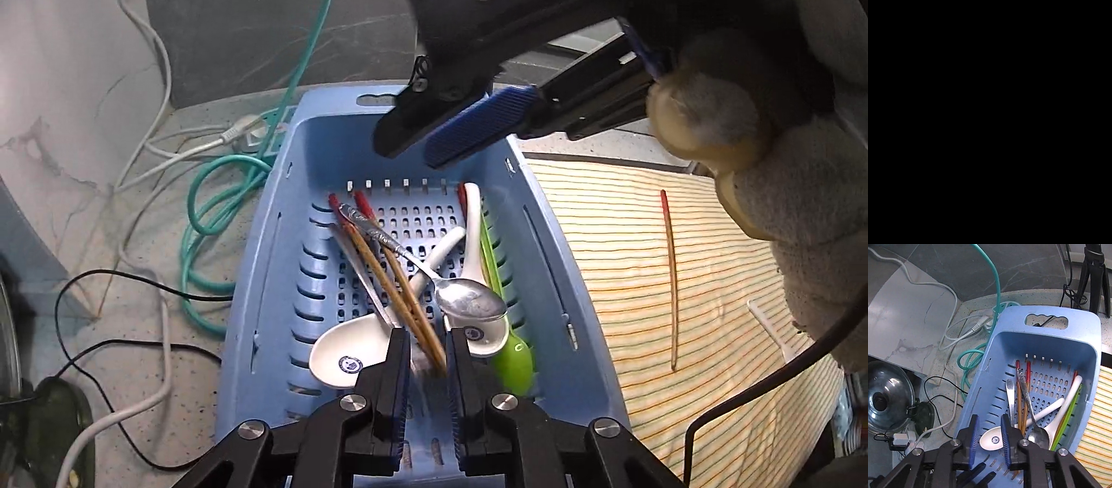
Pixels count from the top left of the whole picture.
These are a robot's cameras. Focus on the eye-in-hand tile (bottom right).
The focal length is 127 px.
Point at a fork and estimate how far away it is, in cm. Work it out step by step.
Position in the image: (1011, 397)
Endpoints: (1009, 379), (1014, 421)
Size in the image = sqrt((1014 - 1009)^2 + (421 - 379)^2) = 42 px
True size: about 8.2 cm
Distance = focal length * true size / size in the image = 127 * 8.2 / 42 = 24.8 cm
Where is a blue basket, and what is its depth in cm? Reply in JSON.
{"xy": [1090, 339], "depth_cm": 12.4}
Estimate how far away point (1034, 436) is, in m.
0.181
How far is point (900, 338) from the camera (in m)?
0.266
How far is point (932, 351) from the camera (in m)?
0.363
